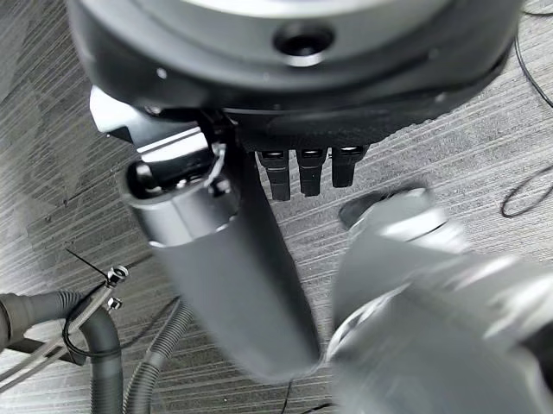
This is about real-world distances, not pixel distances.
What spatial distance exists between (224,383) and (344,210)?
0.665m

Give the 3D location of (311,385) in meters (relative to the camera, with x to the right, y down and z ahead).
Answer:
(0.100, 0.473, 0.728)

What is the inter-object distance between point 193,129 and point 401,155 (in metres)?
0.610

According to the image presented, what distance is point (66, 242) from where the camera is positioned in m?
0.962

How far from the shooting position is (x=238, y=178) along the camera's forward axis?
0.230 feet

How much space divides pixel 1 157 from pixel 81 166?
44.2cm

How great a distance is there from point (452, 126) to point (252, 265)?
0.632 meters

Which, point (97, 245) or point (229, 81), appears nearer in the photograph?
point (229, 81)

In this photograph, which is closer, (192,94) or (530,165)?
(192,94)

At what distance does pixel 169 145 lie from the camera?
0.205 ft

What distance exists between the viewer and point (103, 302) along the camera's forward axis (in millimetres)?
368

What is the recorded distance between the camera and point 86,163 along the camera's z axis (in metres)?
0.887

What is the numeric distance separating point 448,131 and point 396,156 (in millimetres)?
110

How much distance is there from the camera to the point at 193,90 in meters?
0.051

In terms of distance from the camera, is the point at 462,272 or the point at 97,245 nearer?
the point at 462,272

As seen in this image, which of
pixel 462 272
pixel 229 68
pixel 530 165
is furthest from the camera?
pixel 530 165

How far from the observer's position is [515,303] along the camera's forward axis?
13.9cm

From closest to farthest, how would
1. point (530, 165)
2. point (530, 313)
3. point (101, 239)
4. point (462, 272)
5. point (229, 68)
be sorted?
point (229, 68) → point (530, 313) → point (462, 272) → point (530, 165) → point (101, 239)

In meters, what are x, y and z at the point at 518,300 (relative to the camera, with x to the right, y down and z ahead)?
(0.131, 0.045, 0.140)

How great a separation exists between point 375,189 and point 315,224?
16.6cm

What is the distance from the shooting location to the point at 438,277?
180mm

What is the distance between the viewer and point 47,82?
35.26 inches

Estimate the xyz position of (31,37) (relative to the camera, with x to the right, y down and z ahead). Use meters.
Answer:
(-0.860, -0.633, 0.893)
